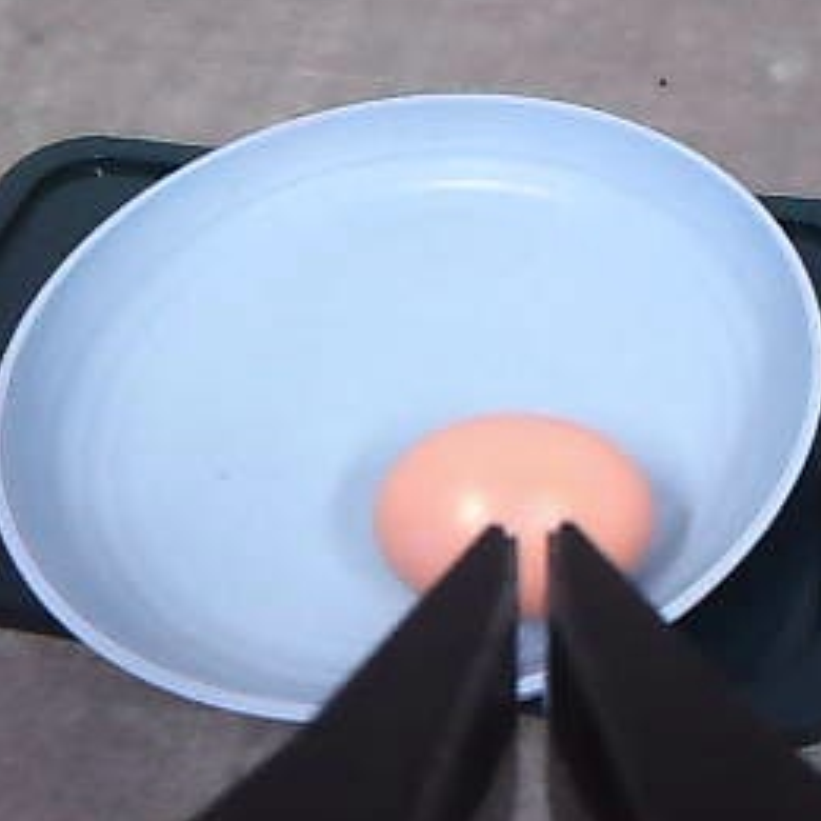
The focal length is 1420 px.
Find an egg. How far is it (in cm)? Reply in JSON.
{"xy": [522, 472], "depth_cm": 29.7}
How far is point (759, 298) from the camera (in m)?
0.359
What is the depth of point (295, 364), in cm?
37.4
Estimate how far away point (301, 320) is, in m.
0.385
